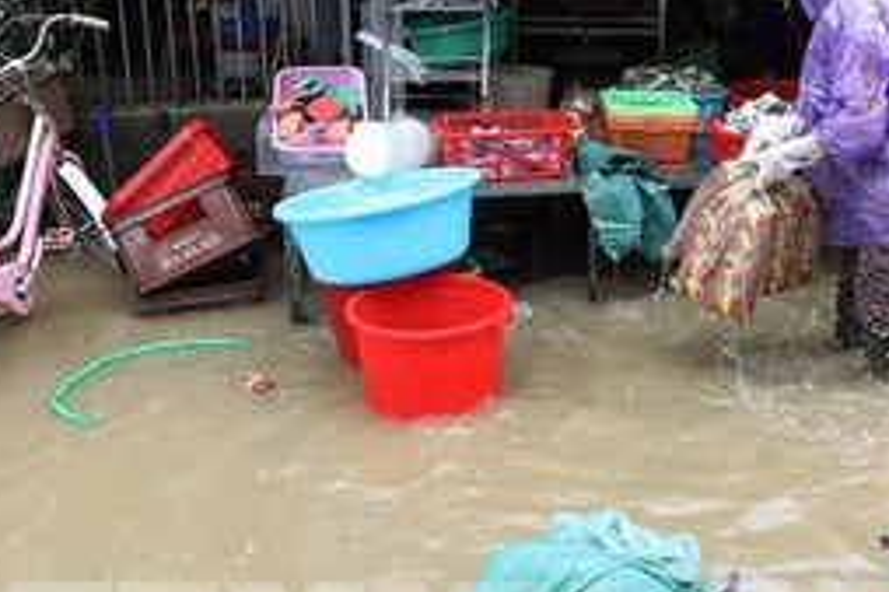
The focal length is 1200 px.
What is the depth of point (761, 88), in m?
6.082
